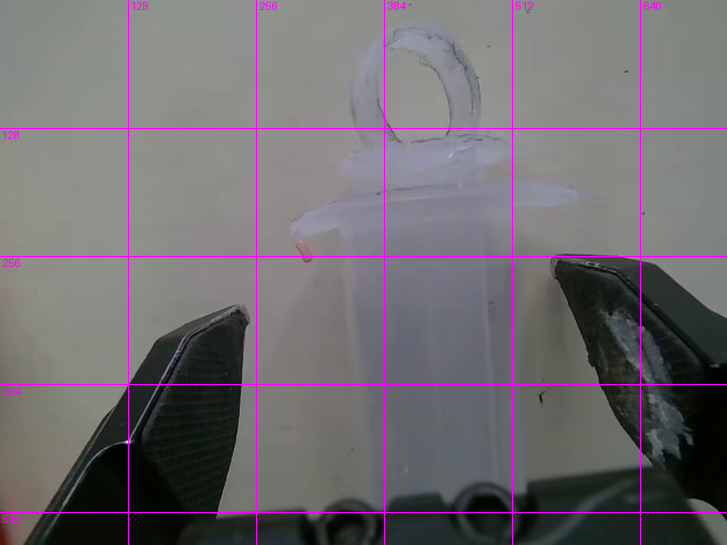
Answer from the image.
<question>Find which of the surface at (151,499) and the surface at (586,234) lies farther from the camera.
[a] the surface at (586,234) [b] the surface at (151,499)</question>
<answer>a</answer>
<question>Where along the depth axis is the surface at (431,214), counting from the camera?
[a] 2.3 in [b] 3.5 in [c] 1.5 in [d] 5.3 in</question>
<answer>b</answer>
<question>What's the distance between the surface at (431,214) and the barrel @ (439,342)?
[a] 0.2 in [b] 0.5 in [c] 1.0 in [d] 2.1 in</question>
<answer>c</answer>
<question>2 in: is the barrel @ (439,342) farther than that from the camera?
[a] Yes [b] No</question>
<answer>a</answer>
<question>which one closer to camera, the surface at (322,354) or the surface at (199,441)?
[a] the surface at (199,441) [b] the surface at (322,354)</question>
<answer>a</answer>
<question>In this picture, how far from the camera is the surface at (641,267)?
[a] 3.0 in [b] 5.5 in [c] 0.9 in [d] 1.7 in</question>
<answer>a</answer>
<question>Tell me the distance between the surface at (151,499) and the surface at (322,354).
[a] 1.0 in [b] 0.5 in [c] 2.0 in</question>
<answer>c</answer>
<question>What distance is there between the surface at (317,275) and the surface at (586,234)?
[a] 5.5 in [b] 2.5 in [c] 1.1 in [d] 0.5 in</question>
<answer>b</answer>
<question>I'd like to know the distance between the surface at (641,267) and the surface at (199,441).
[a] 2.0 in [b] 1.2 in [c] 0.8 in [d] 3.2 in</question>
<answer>d</answer>
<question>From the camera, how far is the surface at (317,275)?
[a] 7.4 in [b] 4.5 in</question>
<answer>b</answer>
